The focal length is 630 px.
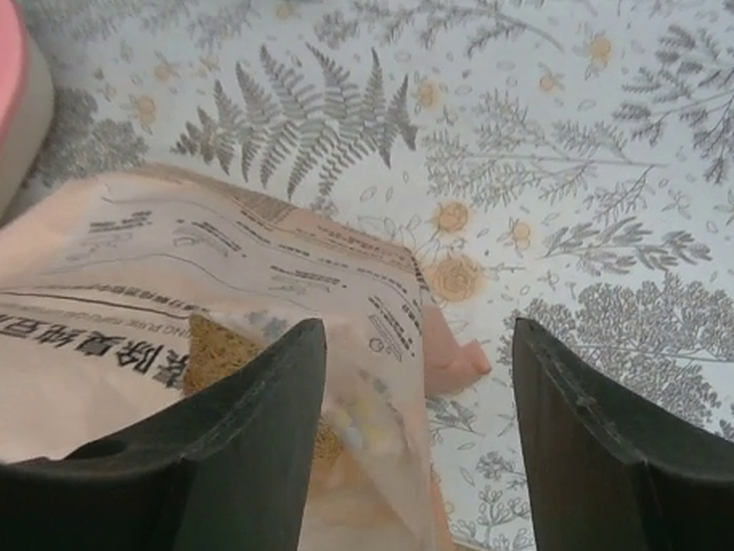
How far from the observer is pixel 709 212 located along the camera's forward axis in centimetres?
38.4

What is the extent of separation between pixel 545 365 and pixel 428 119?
12.35 inches

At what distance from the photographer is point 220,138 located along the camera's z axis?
41.3cm

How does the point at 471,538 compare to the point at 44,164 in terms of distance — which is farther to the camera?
the point at 44,164

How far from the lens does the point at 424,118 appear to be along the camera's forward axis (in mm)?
401

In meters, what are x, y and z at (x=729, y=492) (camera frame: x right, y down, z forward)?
(0.026, 0.016, 0.043)

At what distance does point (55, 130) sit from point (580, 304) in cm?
35.7

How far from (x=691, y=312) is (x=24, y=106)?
1.361 ft

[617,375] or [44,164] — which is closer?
[617,375]

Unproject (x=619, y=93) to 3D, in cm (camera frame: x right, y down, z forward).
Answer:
(16.3, -11.7, 39.0)

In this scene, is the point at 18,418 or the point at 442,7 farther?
the point at 442,7

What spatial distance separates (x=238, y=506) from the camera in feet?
0.261

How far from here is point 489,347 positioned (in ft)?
1.299

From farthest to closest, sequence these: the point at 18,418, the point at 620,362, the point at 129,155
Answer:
the point at 129,155
the point at 620,362
the point at 18,418

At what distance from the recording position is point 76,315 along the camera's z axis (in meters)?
0.210

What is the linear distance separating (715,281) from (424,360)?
19.3 centimetres

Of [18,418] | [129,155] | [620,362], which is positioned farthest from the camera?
[129,155]

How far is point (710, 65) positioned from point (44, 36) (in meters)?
0.436

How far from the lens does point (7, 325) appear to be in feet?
0.672

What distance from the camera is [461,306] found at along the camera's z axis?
0.398m

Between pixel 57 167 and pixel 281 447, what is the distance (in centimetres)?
38.6

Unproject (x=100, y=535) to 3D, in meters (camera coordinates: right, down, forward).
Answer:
(-0.021, 0.021, 0.053)

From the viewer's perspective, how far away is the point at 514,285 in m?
0.395
